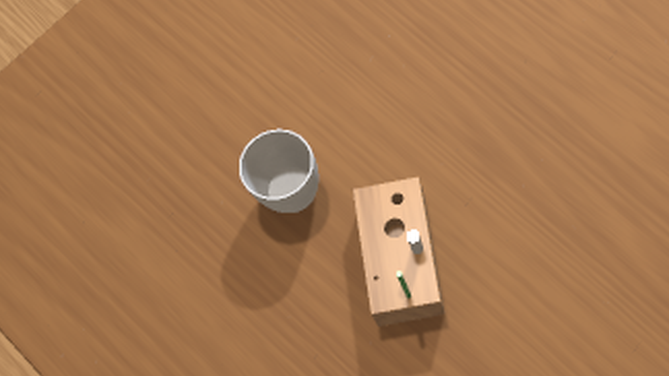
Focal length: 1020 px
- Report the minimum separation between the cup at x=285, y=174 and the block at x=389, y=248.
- 1.2 inches.
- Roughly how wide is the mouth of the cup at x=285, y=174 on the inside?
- 2.3 inches.
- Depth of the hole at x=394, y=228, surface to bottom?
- 0.6 inches.
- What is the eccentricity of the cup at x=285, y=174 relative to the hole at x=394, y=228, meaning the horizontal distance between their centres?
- 4.3 inches.
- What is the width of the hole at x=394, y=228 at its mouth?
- 0.7 inches.
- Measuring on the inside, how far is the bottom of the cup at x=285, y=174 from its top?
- 2.2 inches.
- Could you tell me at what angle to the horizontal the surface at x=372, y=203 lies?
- 0°.
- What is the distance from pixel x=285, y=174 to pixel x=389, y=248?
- 5.2 inches.
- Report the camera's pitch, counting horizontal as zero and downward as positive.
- 65°.
